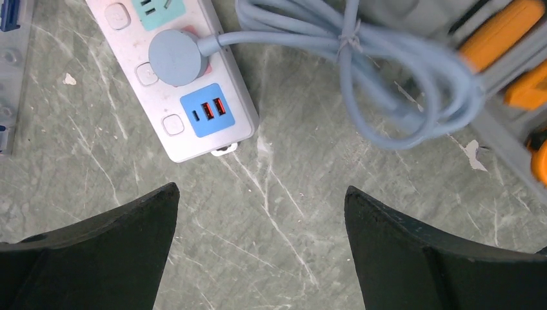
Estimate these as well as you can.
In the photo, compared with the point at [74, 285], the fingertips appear higher.
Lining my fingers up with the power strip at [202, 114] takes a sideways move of 49 millimeters left.
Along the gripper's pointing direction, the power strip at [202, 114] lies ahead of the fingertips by 79 millimeters.
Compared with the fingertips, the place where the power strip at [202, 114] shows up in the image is higher.
